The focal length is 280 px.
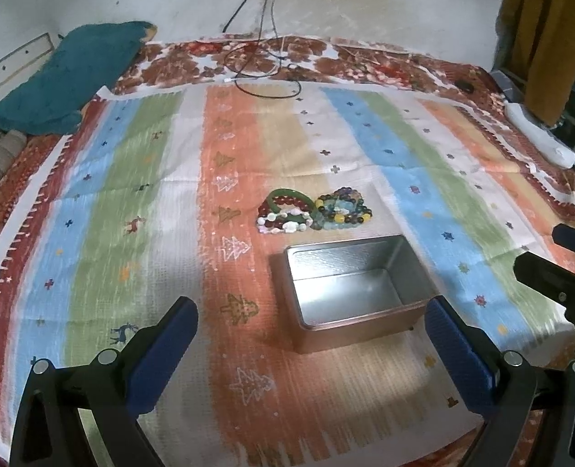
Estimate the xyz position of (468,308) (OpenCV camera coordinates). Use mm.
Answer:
(241, 105, 310)

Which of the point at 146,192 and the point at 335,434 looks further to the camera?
the point at 146,192

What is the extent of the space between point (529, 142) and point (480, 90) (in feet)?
1.069

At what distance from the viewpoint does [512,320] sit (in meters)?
0.285

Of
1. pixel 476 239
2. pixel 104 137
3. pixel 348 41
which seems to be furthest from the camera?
pixel 348 41

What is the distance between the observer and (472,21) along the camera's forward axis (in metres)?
0.803

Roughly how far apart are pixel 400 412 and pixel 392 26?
4.171ft

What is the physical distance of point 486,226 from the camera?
1.372ft

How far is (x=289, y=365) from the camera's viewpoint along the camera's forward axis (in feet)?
0.848

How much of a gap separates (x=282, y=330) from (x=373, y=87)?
0.806m

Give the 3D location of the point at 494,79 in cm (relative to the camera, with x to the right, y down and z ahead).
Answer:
(99.8, -75.1, 92.9)

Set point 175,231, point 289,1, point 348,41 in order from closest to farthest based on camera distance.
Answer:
1. point 175,231
2. point 289,1
3. point 348,41

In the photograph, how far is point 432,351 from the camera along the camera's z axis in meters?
0.267

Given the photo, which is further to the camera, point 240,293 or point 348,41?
point 348,41

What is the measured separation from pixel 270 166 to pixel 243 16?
0.785 metres

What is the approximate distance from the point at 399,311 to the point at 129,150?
1.736ft

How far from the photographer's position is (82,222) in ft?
1.145

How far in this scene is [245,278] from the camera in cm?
31.7

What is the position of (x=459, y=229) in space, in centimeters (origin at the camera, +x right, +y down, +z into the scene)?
(28.9, -0.4, 40.6)

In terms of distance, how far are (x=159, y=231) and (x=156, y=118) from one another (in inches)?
13.57

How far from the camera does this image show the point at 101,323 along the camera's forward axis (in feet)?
0.841

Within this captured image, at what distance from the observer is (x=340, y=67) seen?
834 millimetres

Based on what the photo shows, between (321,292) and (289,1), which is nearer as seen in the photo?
(321,292)
